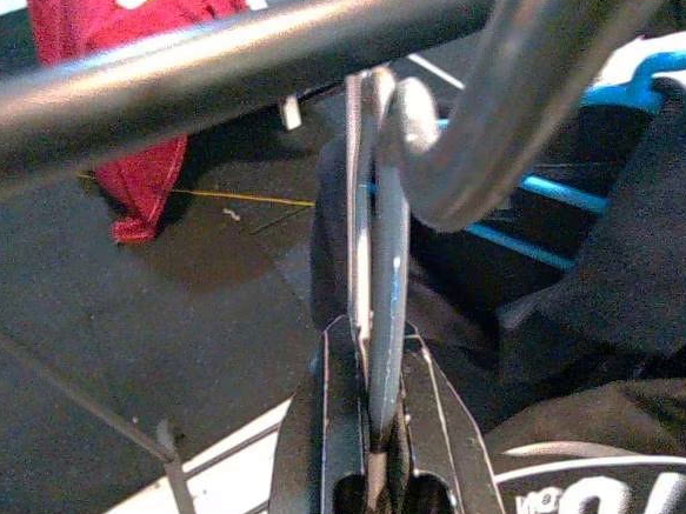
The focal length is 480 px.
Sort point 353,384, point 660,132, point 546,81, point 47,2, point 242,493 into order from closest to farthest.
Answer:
point 546,81
point 353,384
point 660,132
point 242,493
point 47,2

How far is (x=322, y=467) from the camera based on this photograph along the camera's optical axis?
6.6 centimetres

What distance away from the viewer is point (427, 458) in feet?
0.22

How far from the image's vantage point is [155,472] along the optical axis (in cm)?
86.7

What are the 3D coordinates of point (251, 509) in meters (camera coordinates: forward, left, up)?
(0.806, 0.156, -0.429)

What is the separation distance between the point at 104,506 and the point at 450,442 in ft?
3.19

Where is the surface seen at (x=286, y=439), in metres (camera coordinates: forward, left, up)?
(0.074, 0.009, -0.028)

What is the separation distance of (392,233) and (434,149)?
13 mm

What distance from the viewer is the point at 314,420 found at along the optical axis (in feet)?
0.24

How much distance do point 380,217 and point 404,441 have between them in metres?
0.03

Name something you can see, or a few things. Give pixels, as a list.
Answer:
- hanger (372, 275)

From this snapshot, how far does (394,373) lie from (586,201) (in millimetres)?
135

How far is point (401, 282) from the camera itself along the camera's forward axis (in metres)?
0.07

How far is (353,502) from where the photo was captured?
0.218 ft

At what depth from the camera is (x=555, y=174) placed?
0.612ft

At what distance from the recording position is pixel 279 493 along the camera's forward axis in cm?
6.6

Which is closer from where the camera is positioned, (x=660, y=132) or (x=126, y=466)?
(x=660, y=132)

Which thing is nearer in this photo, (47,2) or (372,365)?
(372,365)
